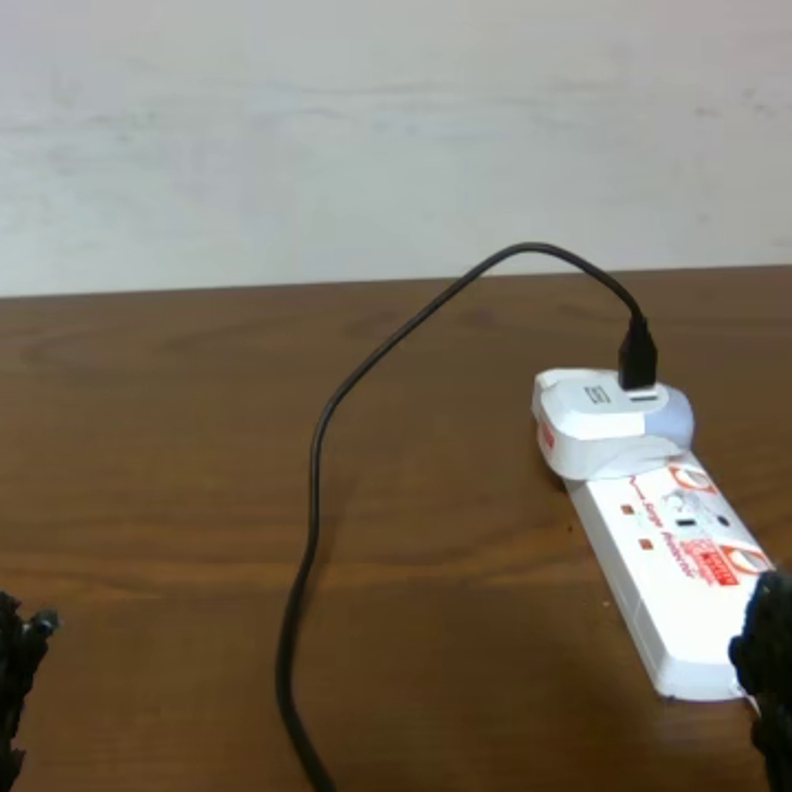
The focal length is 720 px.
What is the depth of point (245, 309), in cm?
58.3
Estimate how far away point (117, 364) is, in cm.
51.4
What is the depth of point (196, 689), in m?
0.282
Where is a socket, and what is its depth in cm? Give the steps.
Pixel: (669, 553)
Endpoints: (619, 605), (758, 544)
Apparent size = √((758 - 619)² + (605 - 544)²) = 152 px
Real size ≈ 6.7 cm
Distance = focal length · real size / apparent size = 720 · 6.7 / 152 = 31.7 cm
